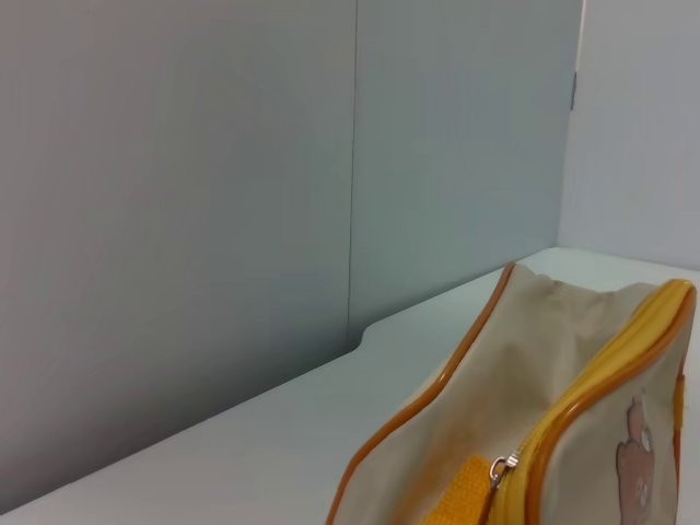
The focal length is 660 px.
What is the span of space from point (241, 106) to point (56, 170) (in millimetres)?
126

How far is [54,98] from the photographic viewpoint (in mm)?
332

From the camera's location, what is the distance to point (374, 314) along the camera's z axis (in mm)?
578

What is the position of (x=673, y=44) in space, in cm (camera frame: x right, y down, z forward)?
(35.6, -23.9, 72.4)

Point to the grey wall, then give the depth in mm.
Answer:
[220, 197], 422 mm

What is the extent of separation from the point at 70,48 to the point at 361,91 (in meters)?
0.23

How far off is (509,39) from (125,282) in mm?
463

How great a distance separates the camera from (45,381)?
0.36 m

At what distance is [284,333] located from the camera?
0.49 meters

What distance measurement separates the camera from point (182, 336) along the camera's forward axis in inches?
16.56

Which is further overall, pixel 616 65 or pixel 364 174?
pixel 616 65

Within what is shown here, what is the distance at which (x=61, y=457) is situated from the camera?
371 mm

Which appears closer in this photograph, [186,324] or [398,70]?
[186,324]

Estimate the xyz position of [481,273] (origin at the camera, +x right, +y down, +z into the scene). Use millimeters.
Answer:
(150, 9, 717)

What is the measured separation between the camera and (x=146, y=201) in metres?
0.38

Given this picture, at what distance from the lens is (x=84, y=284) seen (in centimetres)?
36.3

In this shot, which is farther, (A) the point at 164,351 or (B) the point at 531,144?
(B) the point at 531,144

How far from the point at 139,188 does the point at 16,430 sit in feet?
0.47
